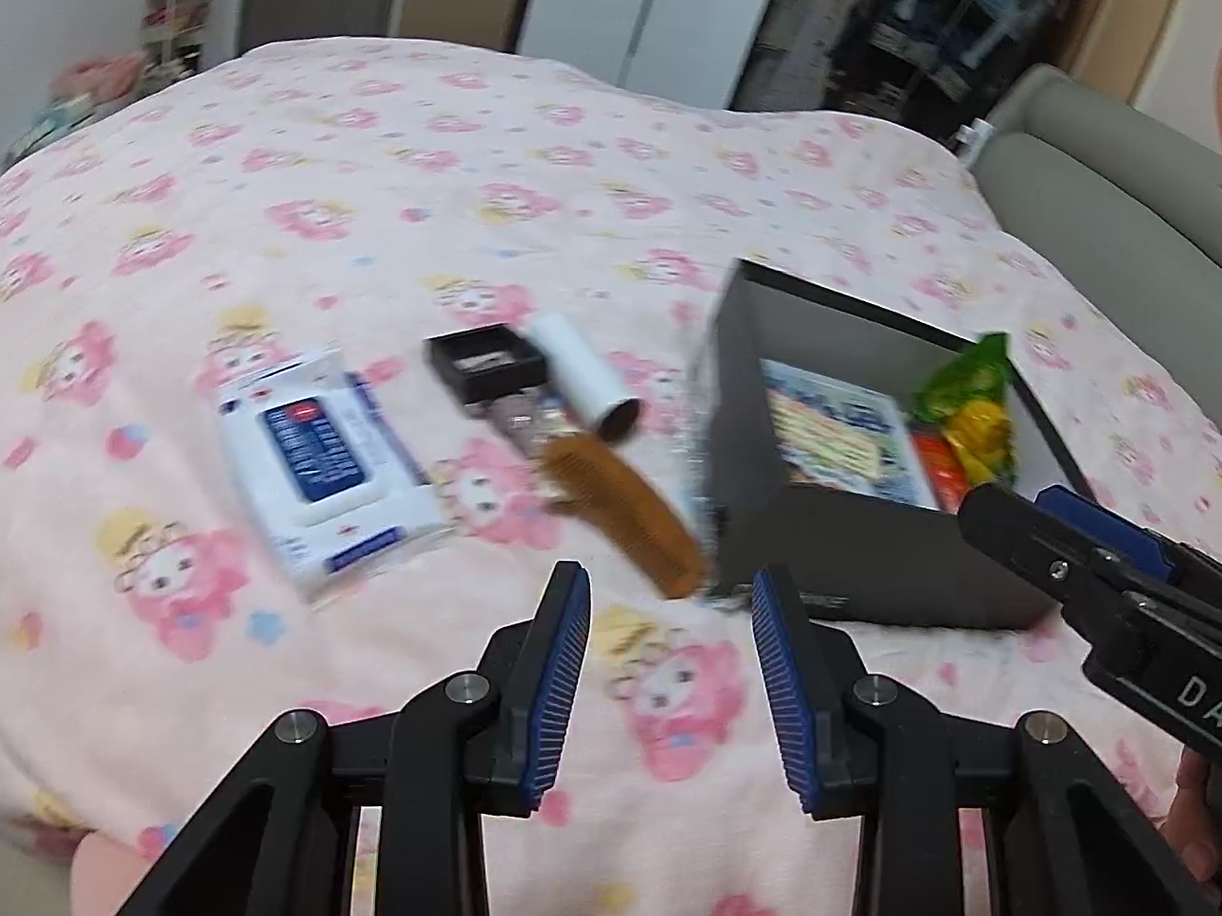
Question: The wooden comb at x=602, y=486: how long?
Answer: about 0.123 meters

Question: Along the viewing direction, how far away is the pink cartoon blanket at x=408, y=213?
Answer: about 0.528 meters

